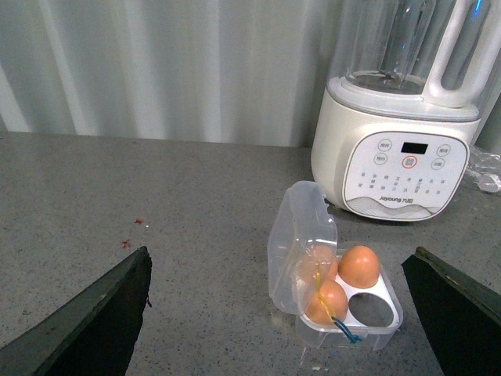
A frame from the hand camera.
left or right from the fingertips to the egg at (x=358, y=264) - right
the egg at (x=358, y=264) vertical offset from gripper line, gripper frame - 15.5 centimetres down
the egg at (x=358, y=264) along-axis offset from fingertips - 16.4 centimetres
